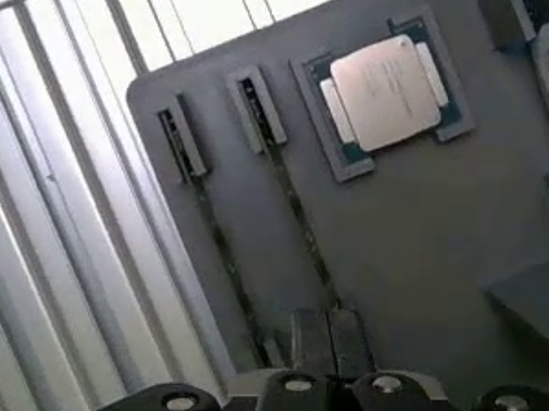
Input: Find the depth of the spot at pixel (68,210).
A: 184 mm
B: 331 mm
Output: B
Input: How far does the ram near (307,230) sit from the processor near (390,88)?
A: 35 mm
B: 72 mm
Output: B
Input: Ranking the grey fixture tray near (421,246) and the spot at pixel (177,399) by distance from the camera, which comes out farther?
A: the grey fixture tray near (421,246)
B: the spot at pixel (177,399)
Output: A
